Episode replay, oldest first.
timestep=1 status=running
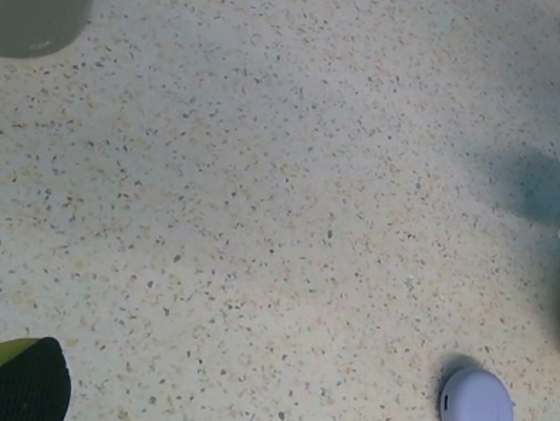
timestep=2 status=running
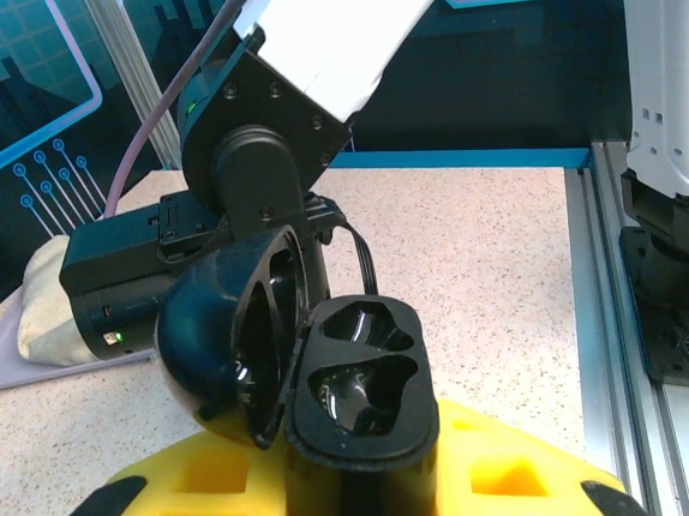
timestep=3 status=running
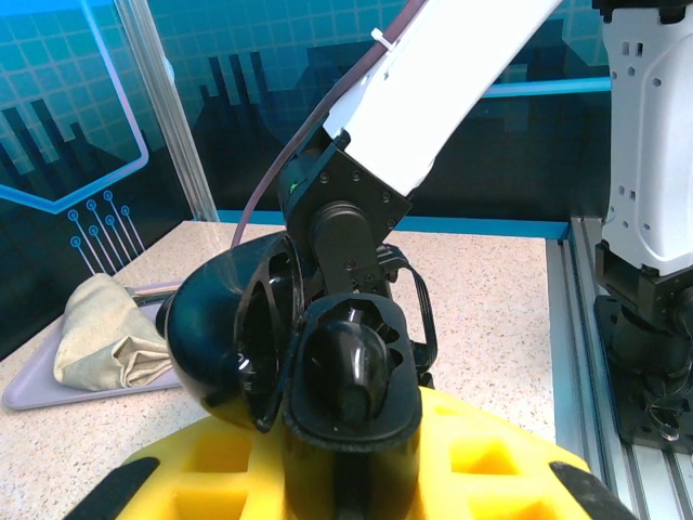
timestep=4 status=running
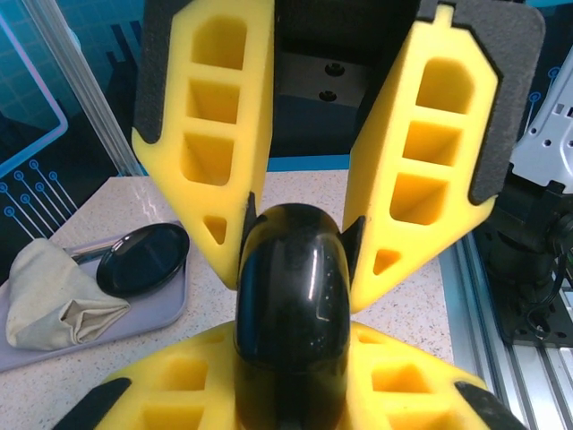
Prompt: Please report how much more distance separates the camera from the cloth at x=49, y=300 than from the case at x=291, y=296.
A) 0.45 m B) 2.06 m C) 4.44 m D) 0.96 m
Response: A) 0.45 m

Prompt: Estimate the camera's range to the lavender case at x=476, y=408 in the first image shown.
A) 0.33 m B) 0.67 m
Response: A) 0.33 m

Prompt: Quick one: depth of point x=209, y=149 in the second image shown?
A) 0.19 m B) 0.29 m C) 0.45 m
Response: A) 0.19 m

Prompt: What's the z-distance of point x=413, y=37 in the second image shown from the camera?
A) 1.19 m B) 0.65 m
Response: B) 0.65 m

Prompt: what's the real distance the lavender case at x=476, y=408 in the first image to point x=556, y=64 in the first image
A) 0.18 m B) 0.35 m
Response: B) 0.35 m

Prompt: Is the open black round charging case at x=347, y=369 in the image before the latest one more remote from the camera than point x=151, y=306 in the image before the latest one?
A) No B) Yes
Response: A) No

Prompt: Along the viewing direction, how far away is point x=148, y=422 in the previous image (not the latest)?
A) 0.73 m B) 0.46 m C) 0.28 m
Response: B) 0.46 m

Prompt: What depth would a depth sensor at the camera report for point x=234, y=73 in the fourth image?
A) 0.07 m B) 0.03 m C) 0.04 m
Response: A) 0.07 m

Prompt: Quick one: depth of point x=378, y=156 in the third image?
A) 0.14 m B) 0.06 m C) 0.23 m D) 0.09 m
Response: C) 0.23 m

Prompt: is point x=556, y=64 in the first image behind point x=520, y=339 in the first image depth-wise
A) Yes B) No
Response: A) Yes

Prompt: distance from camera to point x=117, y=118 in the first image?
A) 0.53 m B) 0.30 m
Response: B) 0.30 m

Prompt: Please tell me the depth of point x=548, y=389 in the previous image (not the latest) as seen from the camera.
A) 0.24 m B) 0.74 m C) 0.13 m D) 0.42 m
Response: D) 0.42 m

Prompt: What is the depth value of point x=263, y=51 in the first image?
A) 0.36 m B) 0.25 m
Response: A) 0.36 m

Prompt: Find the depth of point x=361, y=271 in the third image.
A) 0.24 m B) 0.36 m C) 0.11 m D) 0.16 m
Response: A) 0.24 m

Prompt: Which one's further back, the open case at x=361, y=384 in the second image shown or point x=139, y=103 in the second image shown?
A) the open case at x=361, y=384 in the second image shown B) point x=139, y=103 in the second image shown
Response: B) point x=139, y=103 in the second image shown

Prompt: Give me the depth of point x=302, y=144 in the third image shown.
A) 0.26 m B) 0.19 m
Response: A) 0.26 m

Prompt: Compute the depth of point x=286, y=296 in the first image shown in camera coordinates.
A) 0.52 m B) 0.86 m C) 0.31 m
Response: C) 0.31 m

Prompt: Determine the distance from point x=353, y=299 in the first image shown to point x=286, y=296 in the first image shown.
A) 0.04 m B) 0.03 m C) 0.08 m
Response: A) 0.04 m

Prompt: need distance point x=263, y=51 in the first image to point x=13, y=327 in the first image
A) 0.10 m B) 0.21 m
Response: B) 0.21 m

